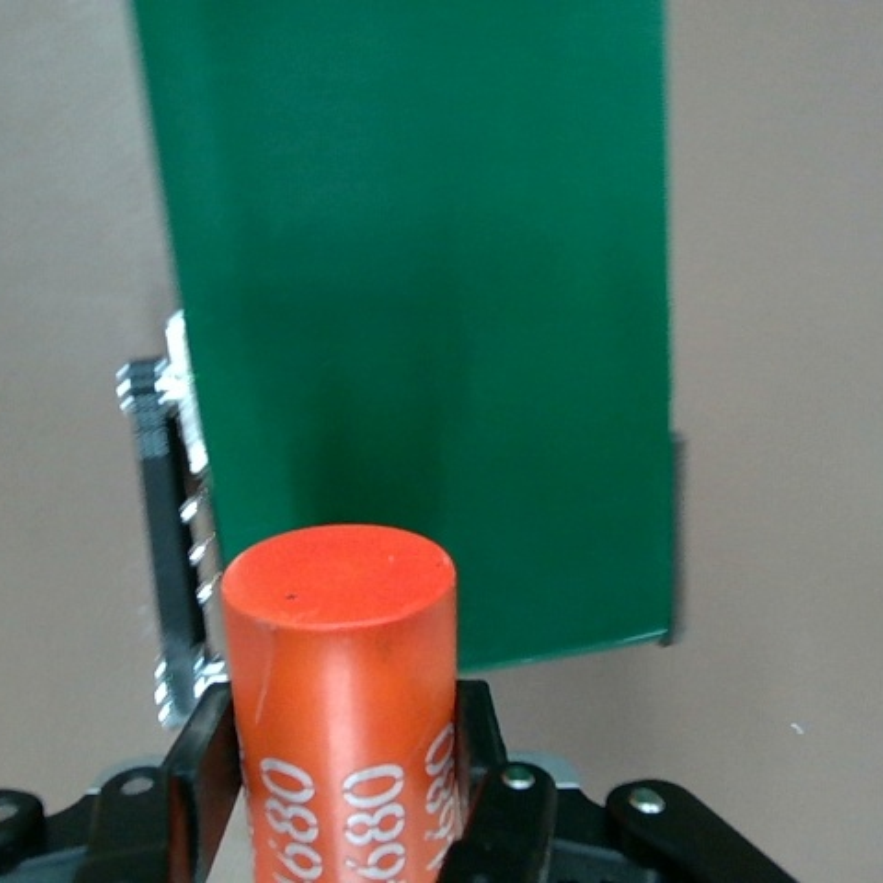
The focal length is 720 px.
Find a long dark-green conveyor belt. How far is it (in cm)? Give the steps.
Location: (407, 276)
Edge pixels: (190, 338), (670, 328)
Apparent span = sqrt((670 - 190)**2 + (338 - 328)**2) = 480 px
Actual span ~ 14.6 cm
Depth = focal length * actual span / apparent span = 720 * 14.6 / 480 = 21.9 cm
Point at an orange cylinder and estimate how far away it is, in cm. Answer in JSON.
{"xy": [343, 663], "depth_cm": 12.1}
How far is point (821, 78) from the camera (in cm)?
27.9
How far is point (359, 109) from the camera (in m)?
0.199
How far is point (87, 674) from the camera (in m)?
0.298
